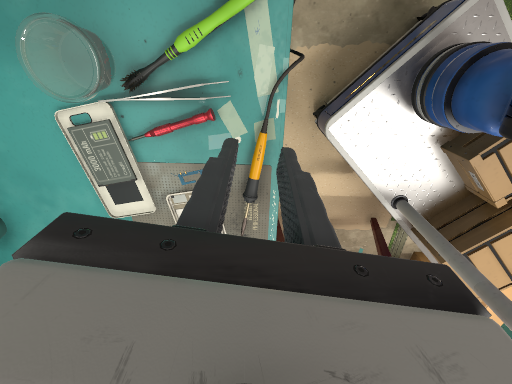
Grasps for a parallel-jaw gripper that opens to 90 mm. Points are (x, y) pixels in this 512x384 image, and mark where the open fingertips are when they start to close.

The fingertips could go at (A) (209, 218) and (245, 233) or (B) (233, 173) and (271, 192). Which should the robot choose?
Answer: B

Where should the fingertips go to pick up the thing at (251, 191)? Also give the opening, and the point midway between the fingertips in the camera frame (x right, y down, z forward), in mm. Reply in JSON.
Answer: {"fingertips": [[243, 157], [271, 163]], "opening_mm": 36, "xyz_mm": [2, -40, 316]}

